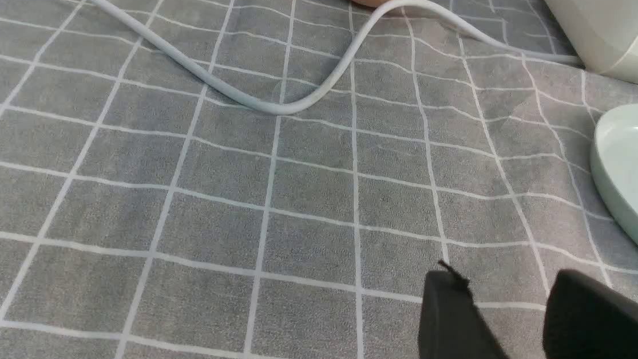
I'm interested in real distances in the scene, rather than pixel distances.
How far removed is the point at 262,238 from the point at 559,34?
36.1cm

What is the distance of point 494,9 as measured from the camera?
1.533ft

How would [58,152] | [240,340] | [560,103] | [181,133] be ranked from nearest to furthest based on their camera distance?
[240,340]
[58,152]
[181,133]
[560,103]

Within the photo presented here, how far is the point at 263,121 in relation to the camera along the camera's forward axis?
28.9 centimetres

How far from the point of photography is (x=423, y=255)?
25.2 centimetres

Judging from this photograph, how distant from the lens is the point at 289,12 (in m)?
0.380

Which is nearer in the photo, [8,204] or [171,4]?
[8,204]

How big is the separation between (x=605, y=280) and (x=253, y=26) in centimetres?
26.2

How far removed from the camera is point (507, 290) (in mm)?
250

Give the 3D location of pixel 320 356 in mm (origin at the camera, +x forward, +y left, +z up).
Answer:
(202, -1, -69)

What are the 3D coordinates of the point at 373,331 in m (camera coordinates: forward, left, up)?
(0.216, -0.023, -0.063)

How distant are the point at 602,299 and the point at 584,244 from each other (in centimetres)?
20.4

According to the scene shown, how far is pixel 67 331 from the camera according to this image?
0.593ft

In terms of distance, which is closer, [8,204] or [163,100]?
[8,204]

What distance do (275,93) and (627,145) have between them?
248mm

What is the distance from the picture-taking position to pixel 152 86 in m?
0.283

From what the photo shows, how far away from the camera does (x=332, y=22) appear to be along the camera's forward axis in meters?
0.386

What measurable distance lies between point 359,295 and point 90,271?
110 mm

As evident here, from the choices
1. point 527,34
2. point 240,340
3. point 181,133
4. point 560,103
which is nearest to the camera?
point 240,340

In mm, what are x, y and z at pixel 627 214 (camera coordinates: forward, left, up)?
(300, -175, -20)

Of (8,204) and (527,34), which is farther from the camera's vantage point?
(527,34)

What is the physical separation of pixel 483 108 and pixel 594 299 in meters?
0.271

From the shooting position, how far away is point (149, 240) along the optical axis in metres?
0.215
